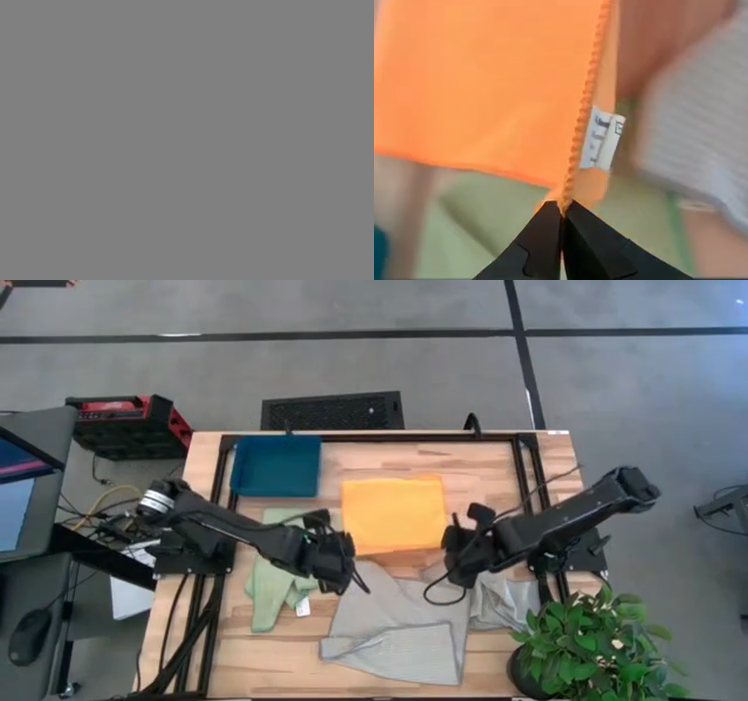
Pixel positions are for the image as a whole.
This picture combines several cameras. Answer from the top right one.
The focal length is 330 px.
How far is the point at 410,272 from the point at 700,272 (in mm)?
234

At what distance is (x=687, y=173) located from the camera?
0.21 m

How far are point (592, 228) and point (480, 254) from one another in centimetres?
18.2

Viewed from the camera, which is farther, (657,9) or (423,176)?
(423,176)

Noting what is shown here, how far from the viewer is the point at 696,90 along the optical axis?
22.9 centimetres

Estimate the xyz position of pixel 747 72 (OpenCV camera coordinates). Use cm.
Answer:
(11.8, -4.3, 22.3)

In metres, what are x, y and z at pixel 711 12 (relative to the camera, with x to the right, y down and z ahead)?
(0.099, -0.085, 0.233)

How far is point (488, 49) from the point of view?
25.7 cm

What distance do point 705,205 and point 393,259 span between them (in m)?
0.26

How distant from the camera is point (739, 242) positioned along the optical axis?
8.35 inches

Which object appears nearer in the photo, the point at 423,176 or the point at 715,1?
the point at 715,1

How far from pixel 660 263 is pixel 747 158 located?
0.590ft

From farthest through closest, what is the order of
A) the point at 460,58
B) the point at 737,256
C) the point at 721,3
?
the point at 460,58 > the point at 721,3 > the point at 737,256

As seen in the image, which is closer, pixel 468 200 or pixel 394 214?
pixel 468 200

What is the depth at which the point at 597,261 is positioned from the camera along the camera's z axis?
0.07 meters

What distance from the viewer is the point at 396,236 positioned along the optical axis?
28.2 cm

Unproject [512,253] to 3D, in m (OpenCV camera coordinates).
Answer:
(-0.010, 0.024, 0.067)

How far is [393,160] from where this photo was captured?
0.29m

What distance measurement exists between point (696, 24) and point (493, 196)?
190mm

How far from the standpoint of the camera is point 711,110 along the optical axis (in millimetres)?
225

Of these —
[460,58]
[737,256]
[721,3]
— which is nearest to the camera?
[737,256]

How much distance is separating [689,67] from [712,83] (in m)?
0.02

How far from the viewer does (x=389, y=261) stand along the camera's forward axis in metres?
0.28
